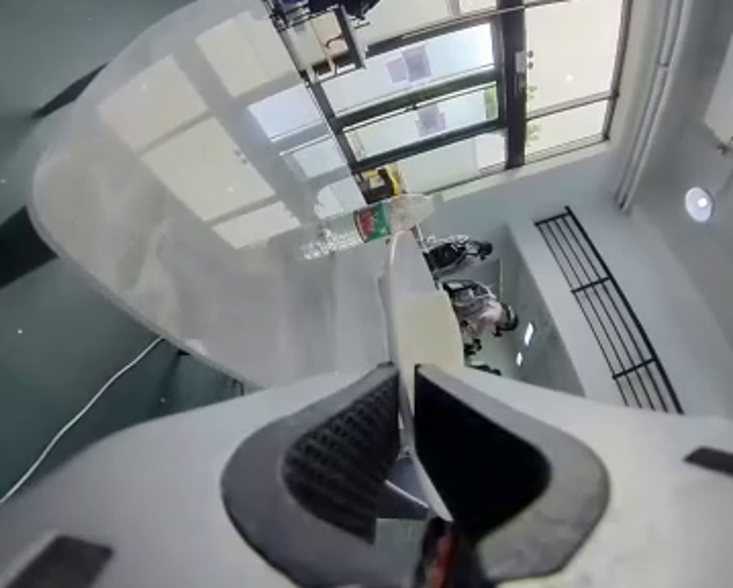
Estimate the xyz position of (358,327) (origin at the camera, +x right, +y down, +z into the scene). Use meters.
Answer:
(-0.017, 0.070, 0.650)

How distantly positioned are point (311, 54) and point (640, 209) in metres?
6.43

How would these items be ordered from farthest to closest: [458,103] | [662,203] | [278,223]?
[662,203] → [458,103] → [278,223]

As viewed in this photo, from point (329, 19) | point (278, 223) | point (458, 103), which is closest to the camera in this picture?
point (278, 223)

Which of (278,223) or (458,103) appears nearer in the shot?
(278,223)

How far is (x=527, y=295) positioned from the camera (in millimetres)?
5573

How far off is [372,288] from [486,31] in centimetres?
384.0

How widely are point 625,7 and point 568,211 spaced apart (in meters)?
3.77

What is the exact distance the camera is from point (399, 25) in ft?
8.39

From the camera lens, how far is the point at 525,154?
4323 millimetres

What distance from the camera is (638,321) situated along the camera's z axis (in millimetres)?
3959

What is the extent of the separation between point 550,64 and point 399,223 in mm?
4502

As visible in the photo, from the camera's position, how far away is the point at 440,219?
4.98 m

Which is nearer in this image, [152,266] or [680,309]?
[152,266]

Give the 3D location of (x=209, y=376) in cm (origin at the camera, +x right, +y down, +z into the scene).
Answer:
(-59.8, 33.4, 116.6)

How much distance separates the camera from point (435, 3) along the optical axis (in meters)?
2.33

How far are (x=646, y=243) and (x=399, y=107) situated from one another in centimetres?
509.7

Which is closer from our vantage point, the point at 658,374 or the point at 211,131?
the point at 211,131

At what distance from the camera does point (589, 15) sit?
2275mm

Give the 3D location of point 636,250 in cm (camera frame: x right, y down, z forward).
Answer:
(485.2, -52.2, 436.8)

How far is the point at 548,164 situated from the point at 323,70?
384.7cm

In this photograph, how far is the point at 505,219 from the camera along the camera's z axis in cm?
518.4

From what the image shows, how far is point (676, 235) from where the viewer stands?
158.28 inches
